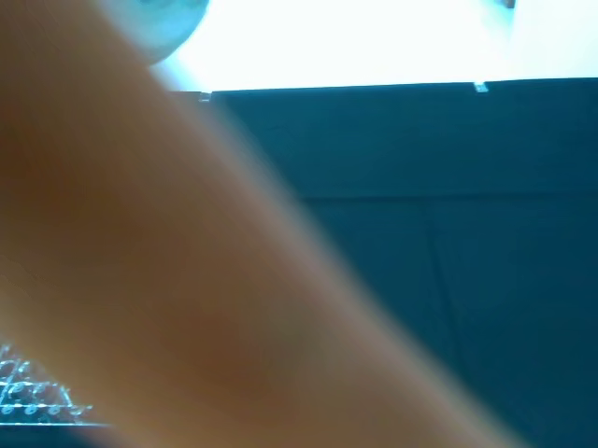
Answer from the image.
> How far is the spot at pixel 372,239 from where the picture was taken?
a) 169 centimeters b) 112 centimeters c) 74 centimeters
c
> Depth estimate for the spot at pixel 375,194, please.
a) 81 centimeters b) 144 centimeters c) 255 centimeters d) 452 centimeters
a
> How far back from the lens is the spot at pixel 538,157?
a) 87 centimeters b) 183 centimeters
a
> Calculate the distance from the spot at pixel 573,327 to the spot at pixel 372,239.
a) 52 centimeters b) 12 centimeters c) 25 centimeters
c
> Estimate the camera's range to the spot at pixel 573,327.
a) 36 centimeters b) 63 centimeters
b
> Depth check: which is nearer the camera, the spot at pixel 337,161 or the spot at pixel 459,355?
a) the spot at pixel 337,161 b) the spot at pixel 459,355
b
> What's the spatial distance between the spot at pixel 375,194 and the spot at pixel 459,355?
a) 28 centimeters b) 54 centimeters
a
> How far does the spot at pixel 563,199 sit from the spot at pixel 337,161?
a) 32 centimeters b) 57 centimeters
a
